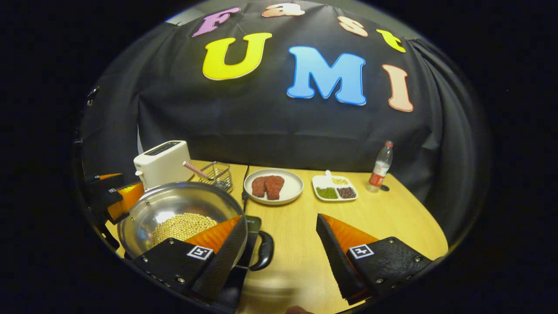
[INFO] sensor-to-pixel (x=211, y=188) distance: 0.29 m
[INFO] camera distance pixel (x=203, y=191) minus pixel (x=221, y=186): -0.15 m
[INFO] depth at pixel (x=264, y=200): 0.40 m
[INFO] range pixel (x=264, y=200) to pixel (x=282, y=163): 0.29 m
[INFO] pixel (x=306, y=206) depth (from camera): 0.42 m
